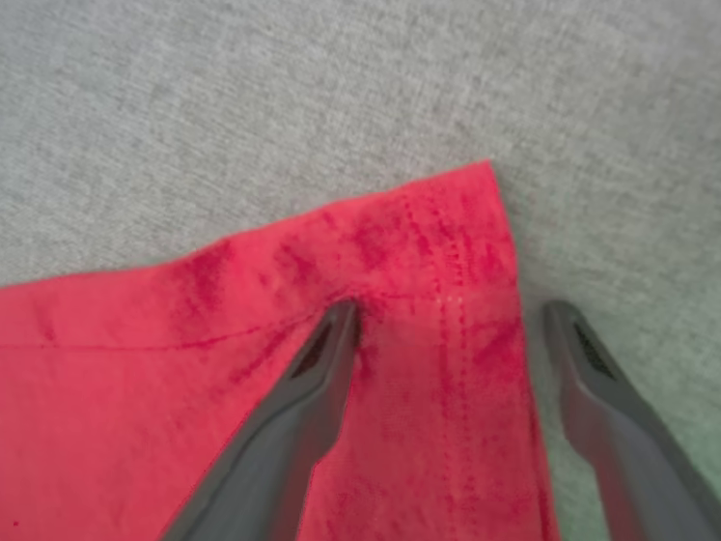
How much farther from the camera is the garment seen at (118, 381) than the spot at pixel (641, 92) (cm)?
4
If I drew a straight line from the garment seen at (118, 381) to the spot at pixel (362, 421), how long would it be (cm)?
6
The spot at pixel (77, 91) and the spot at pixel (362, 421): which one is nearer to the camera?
spot at pixel (362, 421)
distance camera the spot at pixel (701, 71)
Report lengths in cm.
8
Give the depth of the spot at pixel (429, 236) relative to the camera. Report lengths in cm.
9
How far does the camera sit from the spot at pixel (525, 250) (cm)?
9
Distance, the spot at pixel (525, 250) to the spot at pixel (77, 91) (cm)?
11
